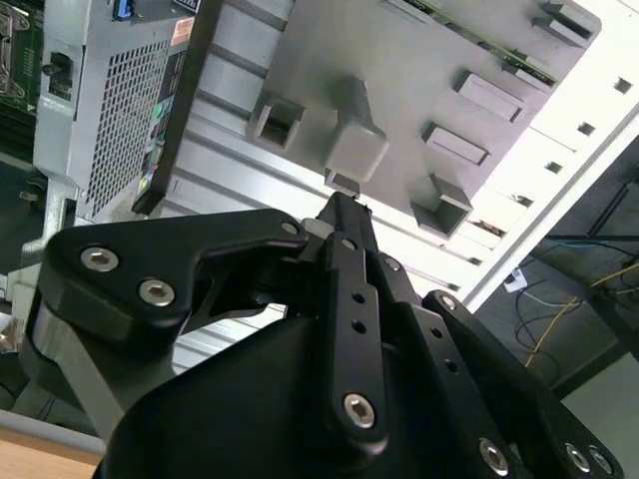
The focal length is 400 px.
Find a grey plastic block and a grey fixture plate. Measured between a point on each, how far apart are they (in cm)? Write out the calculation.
Grey plastic block: pixel (486, 95), depth: about 31.5 cm
Grey fixture plate: pixel (411, 62), depth: about 31.3 cm
Gap in the image plane: about 6.6 cm
Depth gap = 31.5 - 31.3 = 0.2 cm
Distance = sqrt(gap in the image plane^2 + depth gap^2) = sqrt(6.6^2 + 0.2^2) = 6.6 cm
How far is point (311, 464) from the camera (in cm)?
6.1
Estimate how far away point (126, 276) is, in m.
0.07
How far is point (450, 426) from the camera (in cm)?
7.1
